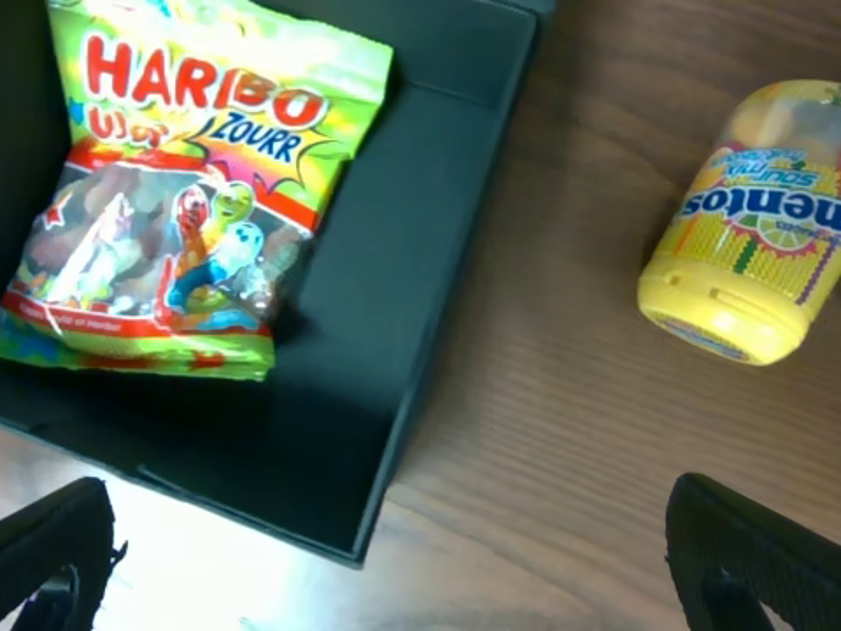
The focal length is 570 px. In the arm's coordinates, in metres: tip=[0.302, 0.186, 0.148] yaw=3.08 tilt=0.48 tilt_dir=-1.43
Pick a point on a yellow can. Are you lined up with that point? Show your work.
Yellow can: pixel (799, 172)
Going straight down, the gripper lands at: (408, 439)
Gap right in the image ≈ 0.127 m
Gap up in the image ≈ 0.086 m
Image right, in the arm's axes = (cos(yaw), sin(yaw)) = (cos(3.08), sin(3.08)) = (-0.998, 0.062)
Image up, in the arm's axes = (-sin(yaw), cos(yaw)) = (-0.062, -0.998)
Move = gap right · image right + gap up · image up = 0.127 · (-0.998, 0.062) + 0.086 · (-0.062, -0.998) = (-0.132, -0.078) m
New position = tip + move = (0.302, 0.186) + (-0.132, -0.078) = (0.170, 0.108) m
Distance to move = √((-0.132)² + (-0.078)²) = 0.153 m
Lined up (within 0.02 m)? 0.153 ≥ 0.02, so no
